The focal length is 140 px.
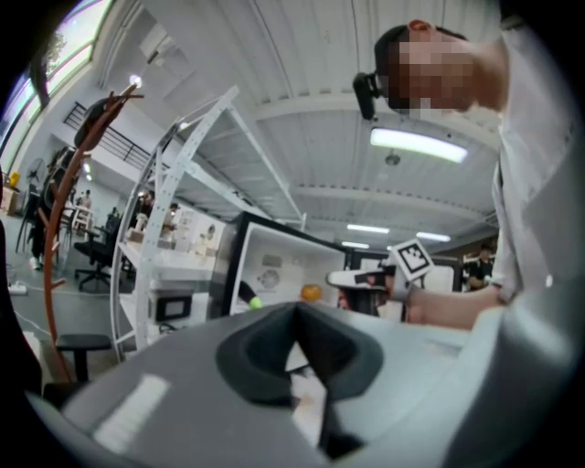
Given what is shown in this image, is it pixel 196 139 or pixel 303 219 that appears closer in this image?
pixel 196 139

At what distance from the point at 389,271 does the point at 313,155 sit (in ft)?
7.573

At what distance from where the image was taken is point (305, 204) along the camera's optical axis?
3.880m

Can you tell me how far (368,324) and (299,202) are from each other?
3901 millimetres

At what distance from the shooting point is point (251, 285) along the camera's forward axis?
48.9cm

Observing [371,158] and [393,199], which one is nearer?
[371,158]

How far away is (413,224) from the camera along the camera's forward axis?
341.1 cm

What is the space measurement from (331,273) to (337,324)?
187 millimetres

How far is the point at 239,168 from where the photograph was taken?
42.82 inches

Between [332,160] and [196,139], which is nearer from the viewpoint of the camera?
[196,139]

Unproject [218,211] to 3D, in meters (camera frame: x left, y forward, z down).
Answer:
(0.614, 1.033, -0.183)

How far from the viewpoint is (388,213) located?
129.03 inches

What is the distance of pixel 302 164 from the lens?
7.633 ft

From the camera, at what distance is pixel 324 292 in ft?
1.698

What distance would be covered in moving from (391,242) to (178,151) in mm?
8539

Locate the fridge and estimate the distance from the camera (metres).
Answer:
(275, 264), 0.558 metres

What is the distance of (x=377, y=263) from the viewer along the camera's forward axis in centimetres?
42.9

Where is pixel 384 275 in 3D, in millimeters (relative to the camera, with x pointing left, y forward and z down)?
(-155, 207, 72)
